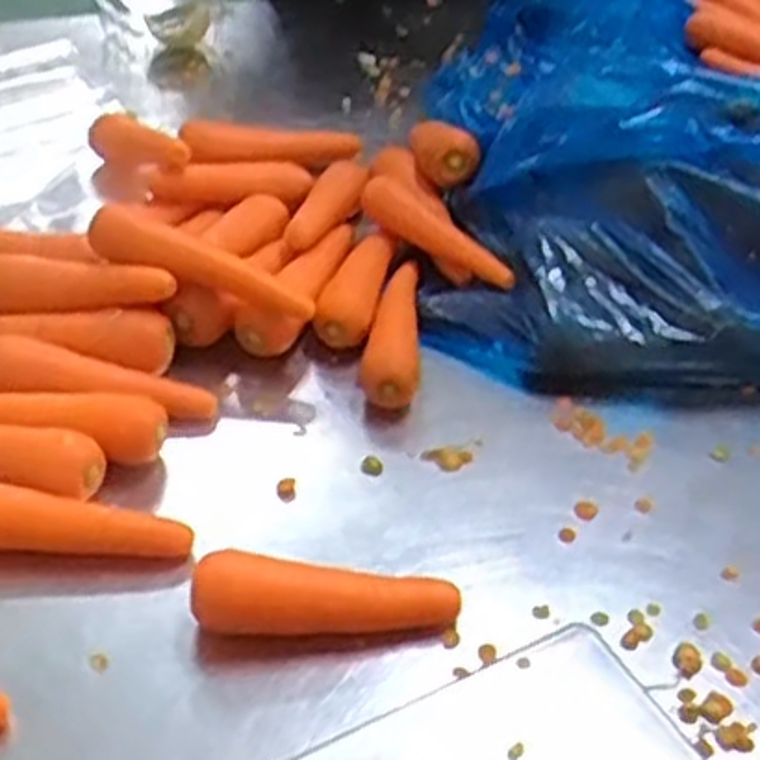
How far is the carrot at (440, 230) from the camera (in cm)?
91.8
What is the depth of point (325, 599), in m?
0.644
